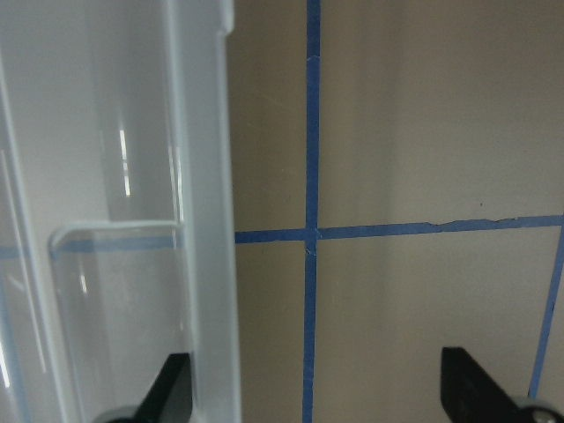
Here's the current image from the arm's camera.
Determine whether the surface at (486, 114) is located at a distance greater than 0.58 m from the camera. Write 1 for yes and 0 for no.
0

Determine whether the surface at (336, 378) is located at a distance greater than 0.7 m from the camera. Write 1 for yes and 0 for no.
0

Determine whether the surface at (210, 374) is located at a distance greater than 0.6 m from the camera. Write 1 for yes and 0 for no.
0

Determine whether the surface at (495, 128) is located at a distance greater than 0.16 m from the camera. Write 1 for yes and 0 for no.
1

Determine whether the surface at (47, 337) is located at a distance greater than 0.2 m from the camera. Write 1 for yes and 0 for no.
1

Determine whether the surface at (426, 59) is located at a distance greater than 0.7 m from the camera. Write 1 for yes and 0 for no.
0

